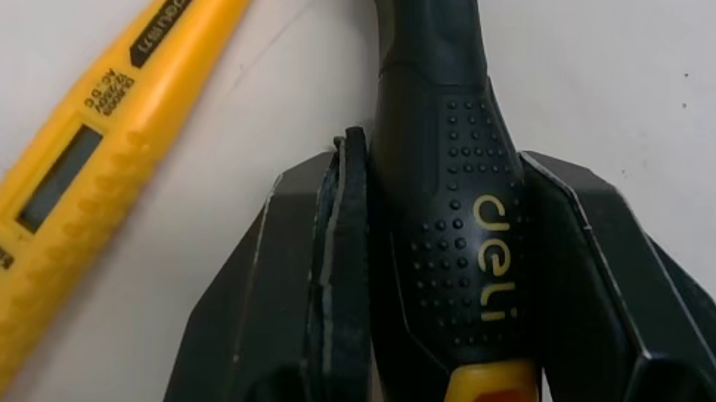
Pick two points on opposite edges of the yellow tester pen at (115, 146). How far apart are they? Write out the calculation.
True size ≈ 1.9 cm
Edge pixels: (57, 106), (153, 173)
Size in the image = √((153 - 57)² + (173 - 106)²) = 117 px
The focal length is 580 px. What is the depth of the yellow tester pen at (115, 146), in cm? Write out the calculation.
Depth = focal length × true size / size in the image = 580 × 1.9 / 117 = 9.4 cm
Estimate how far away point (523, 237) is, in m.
0.078
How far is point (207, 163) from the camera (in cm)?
10.3
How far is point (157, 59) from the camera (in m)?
0.099
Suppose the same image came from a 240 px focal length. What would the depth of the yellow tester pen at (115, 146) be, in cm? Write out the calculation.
Depth = focal length × true size / size in the image = 240 × 1.9 / 117 = 3.9 cm
